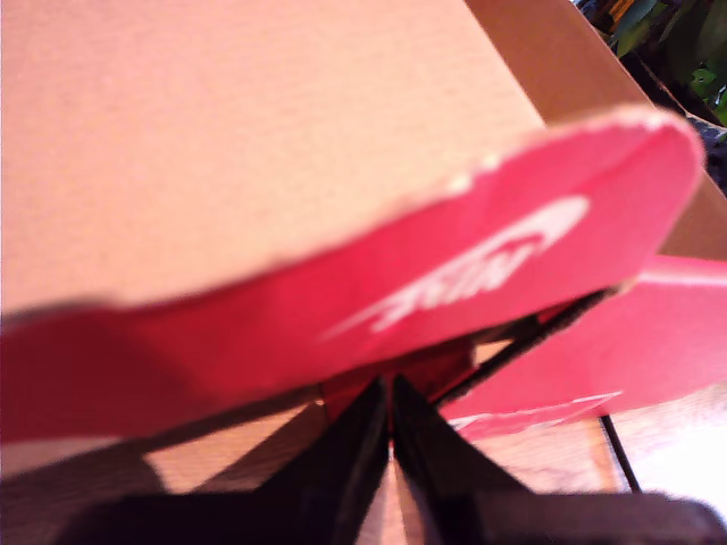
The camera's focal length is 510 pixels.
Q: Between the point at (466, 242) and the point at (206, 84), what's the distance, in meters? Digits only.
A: 0.075
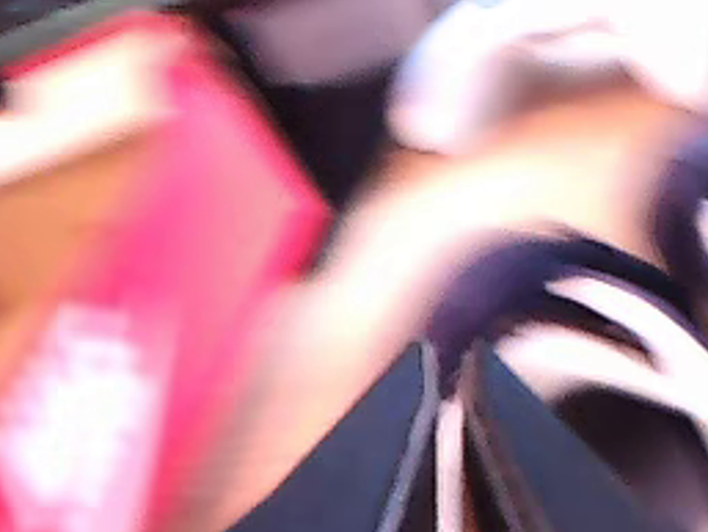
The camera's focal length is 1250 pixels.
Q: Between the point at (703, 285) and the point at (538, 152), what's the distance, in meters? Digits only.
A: 0.254
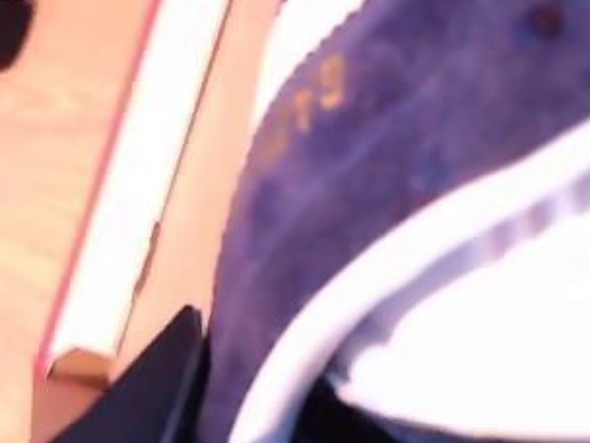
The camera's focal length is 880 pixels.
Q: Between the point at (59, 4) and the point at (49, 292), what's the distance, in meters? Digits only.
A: 0.221
